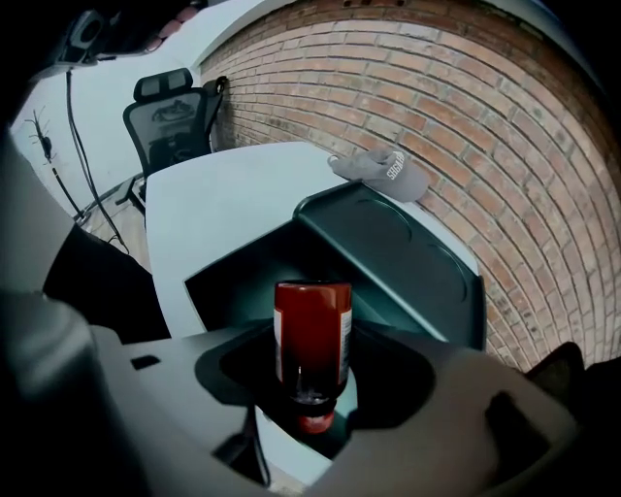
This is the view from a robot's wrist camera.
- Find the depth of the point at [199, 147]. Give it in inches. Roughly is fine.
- approx. 28in
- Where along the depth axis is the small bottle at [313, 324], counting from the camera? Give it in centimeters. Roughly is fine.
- approx. 7cm
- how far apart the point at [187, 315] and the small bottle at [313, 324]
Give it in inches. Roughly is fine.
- approx. 6in
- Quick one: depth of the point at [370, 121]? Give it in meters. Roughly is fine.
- approx. 0.37m
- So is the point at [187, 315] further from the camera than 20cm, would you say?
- nope
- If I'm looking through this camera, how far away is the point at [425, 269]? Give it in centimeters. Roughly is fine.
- approx. 13cm
